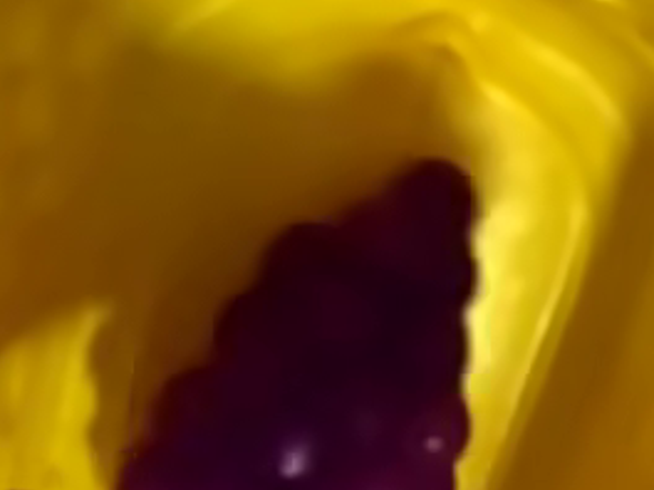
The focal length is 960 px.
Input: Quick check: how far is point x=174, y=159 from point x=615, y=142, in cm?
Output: 9.8
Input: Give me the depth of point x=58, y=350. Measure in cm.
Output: 21.1
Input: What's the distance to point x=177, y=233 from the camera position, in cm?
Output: 21.2
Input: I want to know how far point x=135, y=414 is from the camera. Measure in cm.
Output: 22.0
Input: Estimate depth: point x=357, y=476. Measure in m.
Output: 0.171
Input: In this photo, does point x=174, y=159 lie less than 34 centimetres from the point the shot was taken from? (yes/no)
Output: yes
